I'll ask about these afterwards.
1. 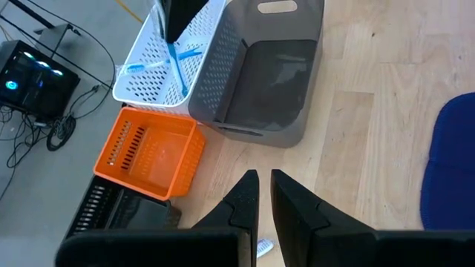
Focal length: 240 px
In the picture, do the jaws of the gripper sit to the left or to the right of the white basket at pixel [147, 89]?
right
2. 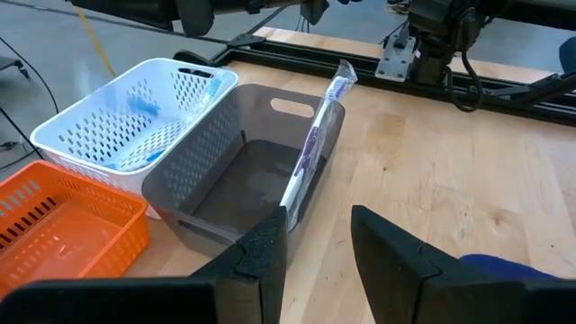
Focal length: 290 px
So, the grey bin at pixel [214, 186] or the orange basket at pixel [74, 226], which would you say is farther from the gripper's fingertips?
the orange basket
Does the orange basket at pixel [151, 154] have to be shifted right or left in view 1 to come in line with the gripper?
right
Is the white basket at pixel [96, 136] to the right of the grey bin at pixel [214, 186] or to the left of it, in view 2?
left
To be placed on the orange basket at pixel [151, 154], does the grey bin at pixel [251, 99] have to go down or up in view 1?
down
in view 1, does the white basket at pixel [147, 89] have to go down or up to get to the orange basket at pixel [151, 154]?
down
